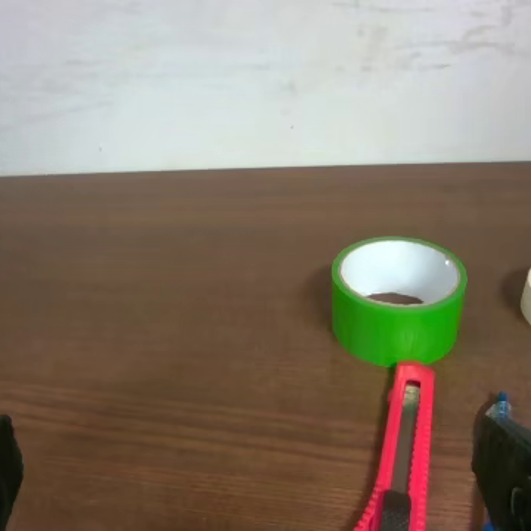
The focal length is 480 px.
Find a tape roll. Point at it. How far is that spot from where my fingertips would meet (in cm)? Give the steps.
Where the fingertips would meet: pixel (249, 439), depth ~ 9.5 cm
Tape roll: pixel (391, 332), depth ~ 30.7 cm
Ahead = object depth - fingertip depth = 30.7 - 9.5 = 21.2 cm
Right of the fingertips ~ 9.0 cm
Down from the fingertips ~ 0.9 cm
Straight-line distance = sqrt(ahead**2 + right**2 + down**2) = sqrt(21.2**2 + 9.0**2 + 0.9**2) = 23.0 cm
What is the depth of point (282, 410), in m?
0.304
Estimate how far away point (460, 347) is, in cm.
33.3
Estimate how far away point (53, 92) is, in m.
0.622
